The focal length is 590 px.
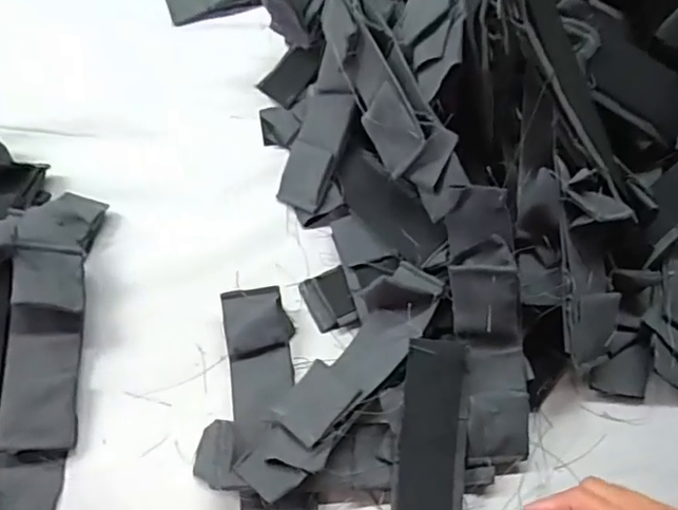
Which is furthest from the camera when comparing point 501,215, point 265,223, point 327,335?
point 265,223

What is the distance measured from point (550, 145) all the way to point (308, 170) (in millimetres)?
206

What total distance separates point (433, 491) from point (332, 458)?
0.248 ft

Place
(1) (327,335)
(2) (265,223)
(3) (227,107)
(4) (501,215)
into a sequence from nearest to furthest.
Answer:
(4) (501,215) < (1) (327,335) < (2) (265,223) < (3) (227,107)

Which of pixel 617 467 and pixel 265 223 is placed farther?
pixel 265 223

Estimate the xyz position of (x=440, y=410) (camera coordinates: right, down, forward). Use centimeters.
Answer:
(7.0, 10.7, 39.4)

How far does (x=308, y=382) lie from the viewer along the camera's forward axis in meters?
0.42

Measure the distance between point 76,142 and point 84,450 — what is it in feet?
0.94

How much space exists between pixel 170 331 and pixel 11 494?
152 millimetres

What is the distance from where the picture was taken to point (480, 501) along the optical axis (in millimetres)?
399

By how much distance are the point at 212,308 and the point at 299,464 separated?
0.16 meters

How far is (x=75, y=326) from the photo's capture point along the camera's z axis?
472 mm

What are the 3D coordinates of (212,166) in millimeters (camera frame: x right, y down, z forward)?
(-110, -77, 560)

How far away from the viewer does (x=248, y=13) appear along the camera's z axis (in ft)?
2.04

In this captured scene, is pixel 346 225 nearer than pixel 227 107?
Yes

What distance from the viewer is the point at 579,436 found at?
41.0 cm

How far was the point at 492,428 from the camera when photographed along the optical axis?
394mm

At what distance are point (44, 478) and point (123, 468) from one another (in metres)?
0.05

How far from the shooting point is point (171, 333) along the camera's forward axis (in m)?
0.48

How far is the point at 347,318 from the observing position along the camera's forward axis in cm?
46.5

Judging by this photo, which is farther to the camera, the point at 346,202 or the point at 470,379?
the point at 346,202

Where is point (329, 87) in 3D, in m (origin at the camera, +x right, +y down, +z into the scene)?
(-0.006, -0.139, 0.518)

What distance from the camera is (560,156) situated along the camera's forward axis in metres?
0.39
